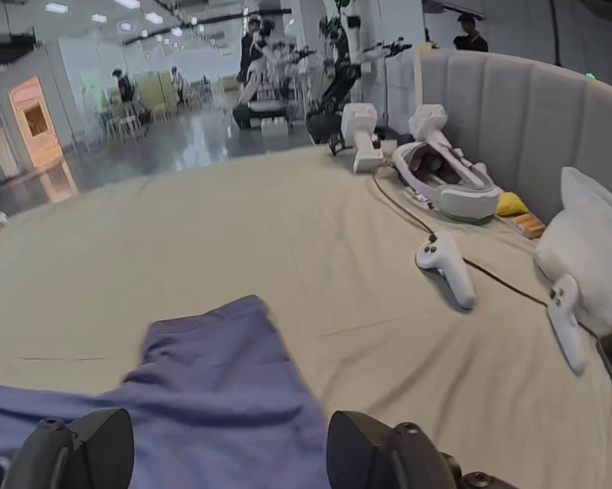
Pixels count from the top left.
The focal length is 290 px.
**Point (485, 357) is how far from the camera? No need to be exact. Answer in a sentence.**
Point (485, 357) sits about 296 millimetres away.

**What's the range from the camera to point (233, 127)? No need to be exact. Answer in a sentence.**
Its depth is about 3992 millimetres.

**Depth comparison between point (64, 114) and point (65, 387): which is farther? Answer in a sentence.**
The farther one is point (64, 114).

**which is deeper point (370, 110) or point (384, 128)
Answer in a sentence.**
Point (384, 128) lies farther out.

**Give me the depth of point (250, 304). No need to be exact. Answer in a sentence.**
The depth is 367 millimetres.

**need distance point (64, 114) to point (370, 110)
No need to be exact. Tell me briefly.**
Around 7196 millimetres, point to point.

**Distance of point (485, 357) relative to point (65, 387)? No need to be exact. Answer in a sentence.**
It's about 516 millimetres.

